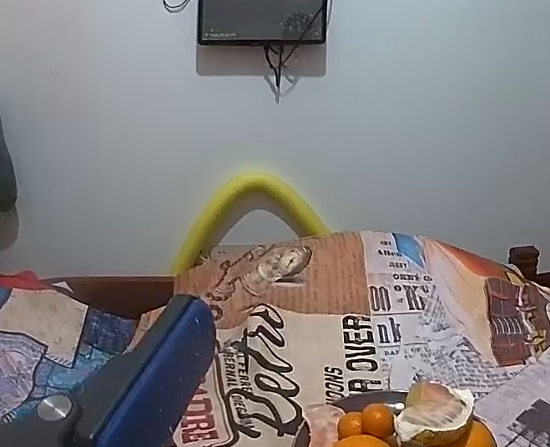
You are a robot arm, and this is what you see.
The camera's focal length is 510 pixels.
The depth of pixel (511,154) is 5.5 ft.
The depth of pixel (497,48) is 5.1 ft.
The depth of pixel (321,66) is 5.2 ft.
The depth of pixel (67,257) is 5.8 ft.
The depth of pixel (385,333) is 2.3 ft.
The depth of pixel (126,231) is 5.7 ft.
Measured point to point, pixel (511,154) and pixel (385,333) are 4.1 ft apart.
